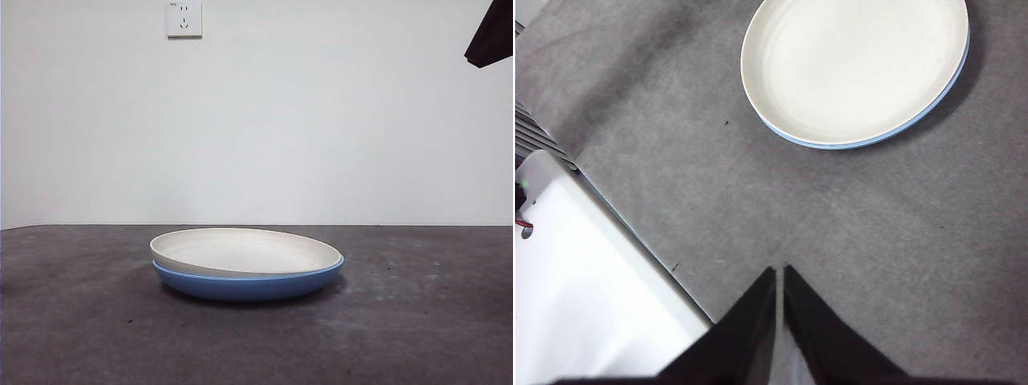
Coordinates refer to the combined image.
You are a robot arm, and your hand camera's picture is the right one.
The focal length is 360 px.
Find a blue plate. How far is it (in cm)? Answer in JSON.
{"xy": [868, 142], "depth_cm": 29.4}
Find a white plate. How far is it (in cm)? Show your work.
Position in the image: (856, 67)
Edges: (741, 75), (959, 75)
Apparent size = 959 - 741 = 218 px
Physical size ≈ 19.6 cm
Distance = focal length × physical size / apparent size = 360 × 19.6 / 218 = 32.4 cm
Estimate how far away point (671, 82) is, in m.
0.443
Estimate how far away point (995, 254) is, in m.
0.256
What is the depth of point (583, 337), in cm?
35.9
